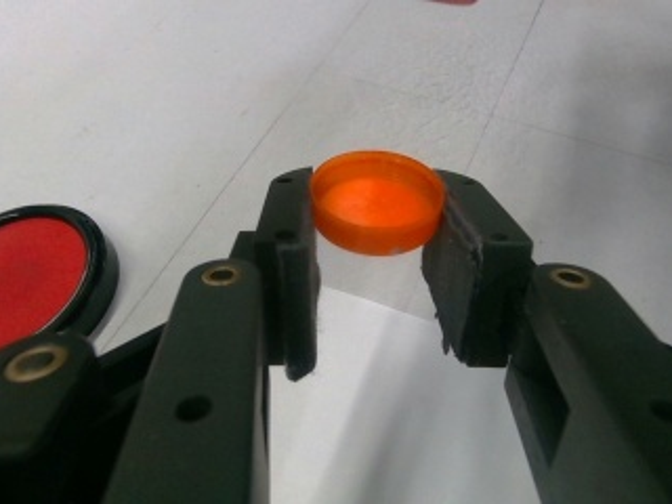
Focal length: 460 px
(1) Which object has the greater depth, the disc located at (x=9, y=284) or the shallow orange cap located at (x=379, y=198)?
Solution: That would be the disc.
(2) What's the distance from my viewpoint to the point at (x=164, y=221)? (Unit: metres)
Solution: The depth is 0.192m.
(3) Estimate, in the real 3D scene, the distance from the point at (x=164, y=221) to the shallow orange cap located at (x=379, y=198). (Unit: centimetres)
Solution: It comes to 13.1cm.
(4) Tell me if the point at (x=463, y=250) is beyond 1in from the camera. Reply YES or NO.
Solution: YES
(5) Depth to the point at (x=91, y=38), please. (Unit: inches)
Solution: The point at (x=91, y=38) sits about 10.5in away.
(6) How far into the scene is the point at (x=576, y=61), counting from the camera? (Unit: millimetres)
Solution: Somewhere near 227mm.
